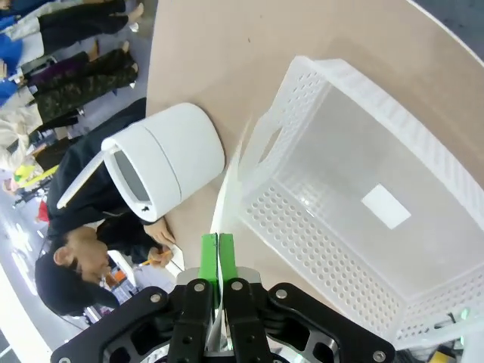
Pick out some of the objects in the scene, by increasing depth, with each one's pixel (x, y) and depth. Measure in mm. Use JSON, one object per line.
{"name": "white plastic basket", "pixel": [330, 134], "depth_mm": 276}
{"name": "white trash bin", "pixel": [157, 162], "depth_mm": 333}

